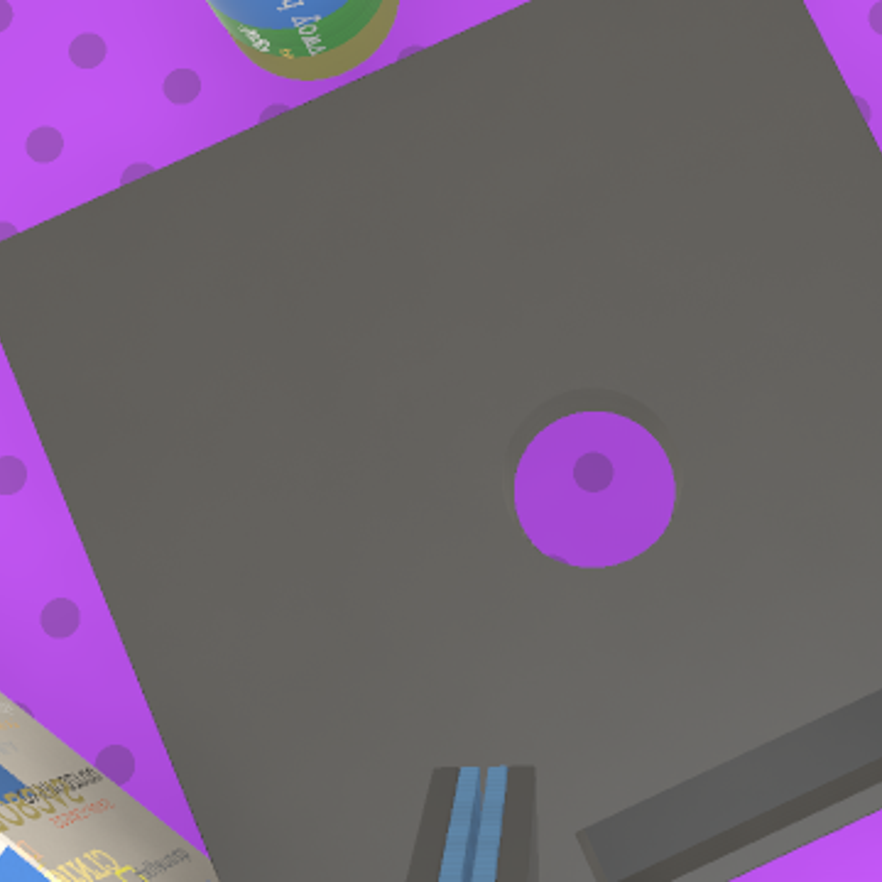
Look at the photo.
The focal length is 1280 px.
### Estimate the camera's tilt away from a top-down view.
11°

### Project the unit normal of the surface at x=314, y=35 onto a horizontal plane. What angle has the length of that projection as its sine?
90°

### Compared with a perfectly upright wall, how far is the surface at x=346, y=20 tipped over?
0°

